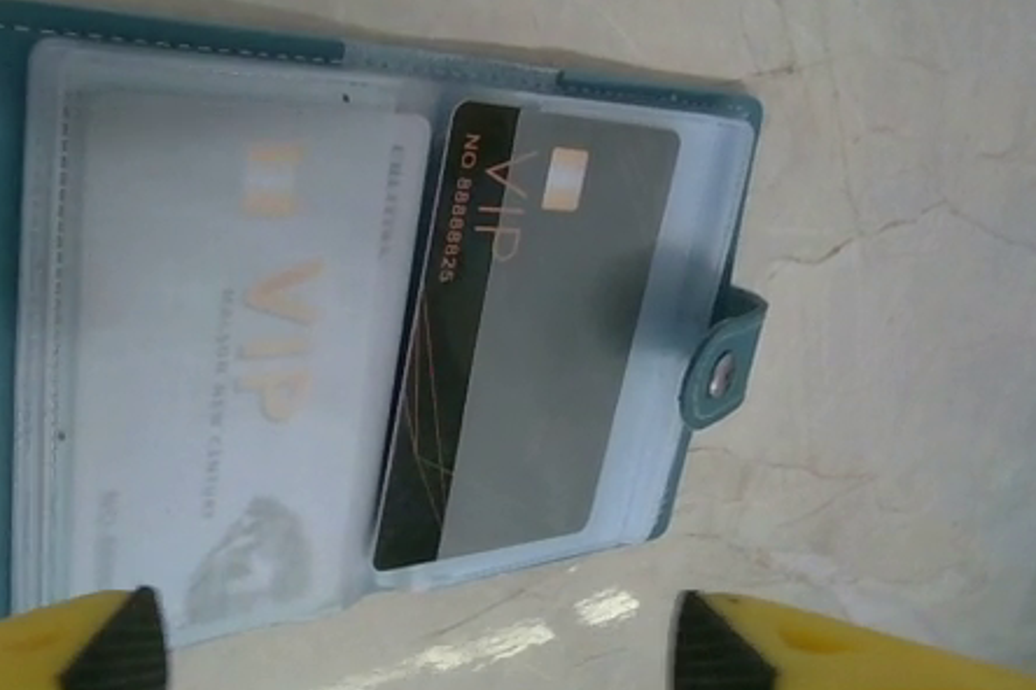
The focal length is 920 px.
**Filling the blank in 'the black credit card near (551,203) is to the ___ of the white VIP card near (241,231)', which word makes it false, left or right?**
Left

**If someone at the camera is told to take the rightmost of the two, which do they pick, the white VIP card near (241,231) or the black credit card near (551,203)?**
The black credit card

